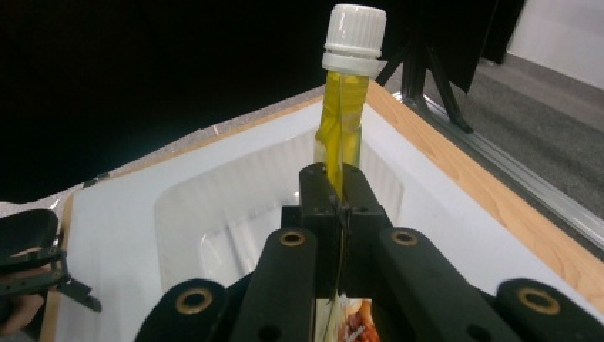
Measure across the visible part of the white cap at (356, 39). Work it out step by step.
True size ≈ 1.8 cm
Edges: (328, 35), (381, 43)
Size in pixels = sqrt((381 - 328)^2 + (43 - 35)^2) = 54 px
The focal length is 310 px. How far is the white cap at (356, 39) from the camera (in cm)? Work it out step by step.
Distance = focal length * true size / size in pixels = 310 * 1.8 / 54 = 10.3 cm
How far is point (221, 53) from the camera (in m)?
1.21
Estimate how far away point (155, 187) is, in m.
0.48
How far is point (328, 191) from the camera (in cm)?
9.2
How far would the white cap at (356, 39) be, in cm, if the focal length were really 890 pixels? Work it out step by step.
Distance = focal length * true size / size in pixels = 890 * 1.8 / 54 = 29.7 cm
